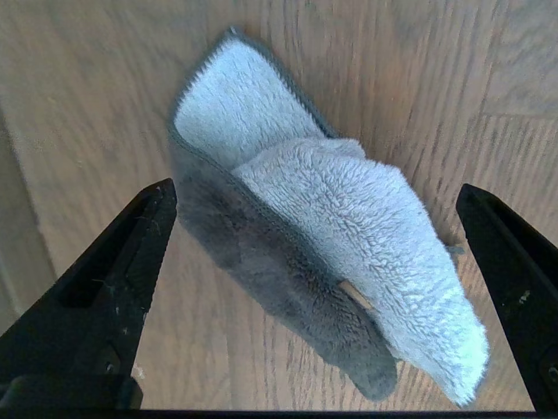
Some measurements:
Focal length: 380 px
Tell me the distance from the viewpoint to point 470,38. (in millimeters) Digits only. 149
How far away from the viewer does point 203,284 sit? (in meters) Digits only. 0.228
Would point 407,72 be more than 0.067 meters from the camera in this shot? Yes.
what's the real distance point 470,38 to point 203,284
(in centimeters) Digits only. 18.3
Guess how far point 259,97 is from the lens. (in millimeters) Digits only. 162
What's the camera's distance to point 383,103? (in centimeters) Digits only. 16.6
